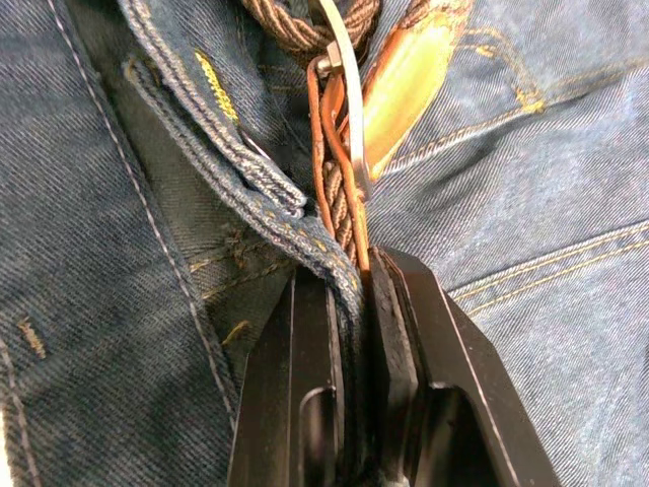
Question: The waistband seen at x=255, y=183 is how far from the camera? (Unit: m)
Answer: Around 0.078 m.

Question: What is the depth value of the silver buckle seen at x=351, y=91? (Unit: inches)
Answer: About 3.5 in.

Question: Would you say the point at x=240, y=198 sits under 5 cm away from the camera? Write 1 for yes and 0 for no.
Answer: 0

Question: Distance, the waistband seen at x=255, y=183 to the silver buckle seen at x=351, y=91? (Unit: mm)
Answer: 32 mm

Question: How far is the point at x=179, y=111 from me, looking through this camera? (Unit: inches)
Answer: It's roughly 3.0 in from the lens.

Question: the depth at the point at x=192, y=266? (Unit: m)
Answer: Roughly 0.101 m from the viewpoint.

